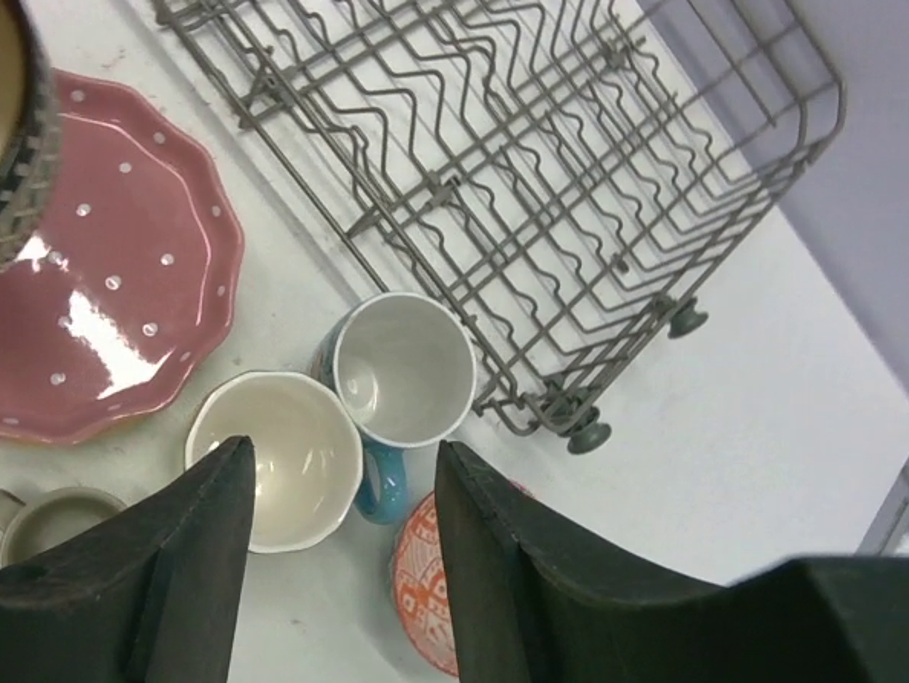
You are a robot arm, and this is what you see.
[request] Do I correct left or right to get aligned with the pink plate at column 66, row 351?
Options: left | right
[reply] left
[request] How far to the side of the end effector does the small grey mug lie?
Options: right by 15 centimetres | left by 15 centimetres
[reply] left by 15 centimetres
[request] Ignoring left-right and up-down, how far ahead of the fingers along the gripper's pointing direction is the small grey mug?
Options: 7 centimetres | 3 centimetres | 1 centimetre | 2 centimetres
[reply] 7 centimetres
[request] How far is the pink plate at column 66, row 351 beyond where the jaws currently end, along the gripper axis?
Options: 14 centimetres | 8 centimetres
[reply] 14 centimetres
